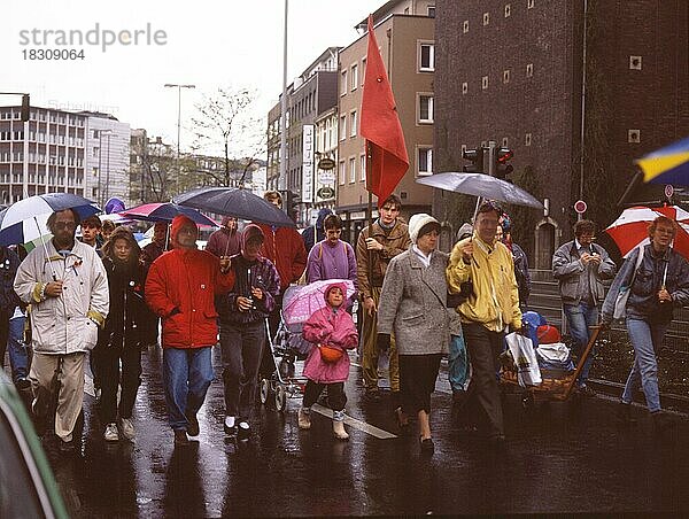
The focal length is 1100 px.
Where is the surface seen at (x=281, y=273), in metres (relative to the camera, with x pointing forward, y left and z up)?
(12.13, 0.69, -0.16)

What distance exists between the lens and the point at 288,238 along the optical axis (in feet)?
39.9

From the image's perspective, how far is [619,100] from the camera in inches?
1703

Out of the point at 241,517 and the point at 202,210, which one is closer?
the point at 241,517

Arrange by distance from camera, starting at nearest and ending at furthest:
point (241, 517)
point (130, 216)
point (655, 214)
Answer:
point (241, 517), point (655, 214), point (130, 216)

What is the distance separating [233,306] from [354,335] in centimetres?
109

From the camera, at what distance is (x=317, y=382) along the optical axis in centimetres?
968

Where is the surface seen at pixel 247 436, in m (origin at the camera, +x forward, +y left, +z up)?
(9.47, 0.84, -1.53)

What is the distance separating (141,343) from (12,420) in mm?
7246

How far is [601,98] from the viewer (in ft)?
141

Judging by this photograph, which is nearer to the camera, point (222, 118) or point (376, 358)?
point (376, 358)

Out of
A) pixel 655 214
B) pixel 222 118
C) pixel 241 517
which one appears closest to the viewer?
pixel 241 517

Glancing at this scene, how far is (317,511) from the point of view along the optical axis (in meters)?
6.84

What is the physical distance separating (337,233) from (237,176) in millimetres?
31617

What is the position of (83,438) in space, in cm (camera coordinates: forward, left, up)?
(954, 227, -155)

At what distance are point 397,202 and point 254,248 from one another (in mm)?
2754

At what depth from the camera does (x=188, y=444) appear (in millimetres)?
9180

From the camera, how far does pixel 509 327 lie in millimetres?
9672

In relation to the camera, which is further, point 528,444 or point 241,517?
point 528,444

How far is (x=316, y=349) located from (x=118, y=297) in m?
1.78

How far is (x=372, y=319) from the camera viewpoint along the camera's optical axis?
39.2 feet

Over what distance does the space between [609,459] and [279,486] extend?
2.82m

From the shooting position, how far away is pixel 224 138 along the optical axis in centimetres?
3775
